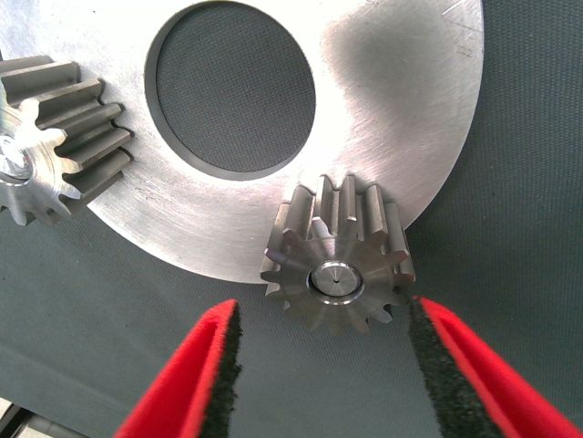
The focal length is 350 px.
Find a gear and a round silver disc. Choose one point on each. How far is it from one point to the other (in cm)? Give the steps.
Gear: pixel (61, 157), depth ≈ 8.4 cm
Round silver disc: pixel (395, 64), depth ≈ 9.0 cm
Offset across the image ≈ 8.6 cm
Depth offset = 9.0 - 8.4 = 0.6 cm
Straight-line distance = sqrt(offset across the image^2 + depth offset^2) = sqrt(8.6^2 + 0.6^2) = 8.6 cm
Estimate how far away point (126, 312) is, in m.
0.16
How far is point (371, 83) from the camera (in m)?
0.09
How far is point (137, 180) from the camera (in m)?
0.12
